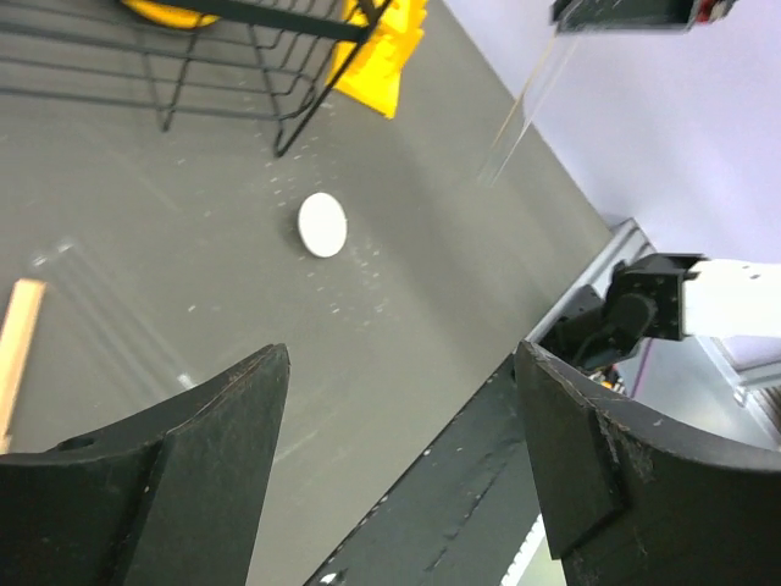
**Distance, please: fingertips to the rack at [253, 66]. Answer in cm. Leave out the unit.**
34.2

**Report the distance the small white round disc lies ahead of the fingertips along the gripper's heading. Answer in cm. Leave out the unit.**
22.7

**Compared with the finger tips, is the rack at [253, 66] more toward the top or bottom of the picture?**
Top

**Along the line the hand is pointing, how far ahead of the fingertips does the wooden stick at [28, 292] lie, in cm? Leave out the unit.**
9.4

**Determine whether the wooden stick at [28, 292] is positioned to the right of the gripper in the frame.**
No

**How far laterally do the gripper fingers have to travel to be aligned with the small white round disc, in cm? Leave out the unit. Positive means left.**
6.6

